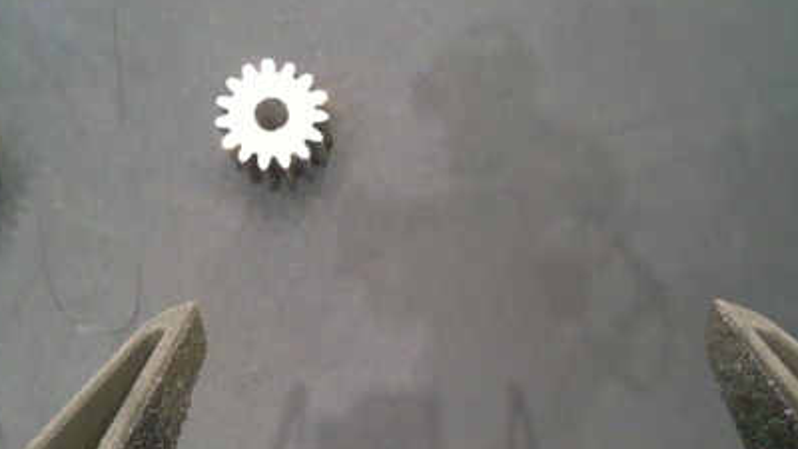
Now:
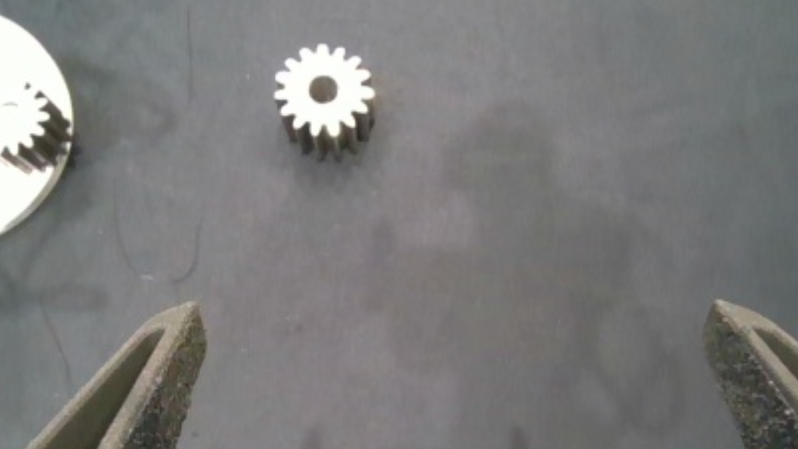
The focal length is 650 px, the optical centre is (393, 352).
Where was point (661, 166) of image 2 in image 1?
[652, 187]
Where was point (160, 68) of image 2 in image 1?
[85, 83]
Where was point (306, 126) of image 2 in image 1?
[253, 158]
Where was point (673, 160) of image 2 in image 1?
[665, 180]
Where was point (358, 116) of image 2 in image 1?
[312, 144]
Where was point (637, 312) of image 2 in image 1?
[625, 352]
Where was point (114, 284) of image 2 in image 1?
[47, 336]
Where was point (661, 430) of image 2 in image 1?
out of view
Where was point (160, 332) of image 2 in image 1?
on the gripper
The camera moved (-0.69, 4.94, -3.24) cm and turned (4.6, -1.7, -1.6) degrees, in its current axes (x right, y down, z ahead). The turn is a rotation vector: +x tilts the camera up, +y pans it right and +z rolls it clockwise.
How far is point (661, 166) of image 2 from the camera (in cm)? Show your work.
Match in image 1: (652, 187)
Lens distortion: small
With the camera's turn undone = (652, 187) rotated by (-4.6, 1.7, 1.6) degrees = (674, 247)
Shift in y = 247 − 166 = 81 px
Pixels from centre = 247 − 352 = -105 px
Depth = (focal length × move down − pixels from centre × move ahead) ÷ shift = (650 × 4.94 − (-105) × (-3.24)) ÷ 81 = (3211 − 340.2) ÷ 81 = 2870.8 ÷ 81 = 35.4 cm
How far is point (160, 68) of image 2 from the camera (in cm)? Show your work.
Match in image 1: (85, 83)
Lens distortion: small
With the camera's turn undone = (85, 83) rotated by (-4.6, 1.7, 1.6) degrees = (123, 138)
Shift in y = 138 − 68 = 70 px
Pixels from centre = 138 − 352 = -214 px
Depth = (focal length × move down − pixels from centre × move ahead) ÷ shift = (650 × 4.94 − (-214) × (-3.24)) ÷ 70 = (3211 − 693.36) ÷ 70 = 2517.64 ÷ 70 = 36.0 cm
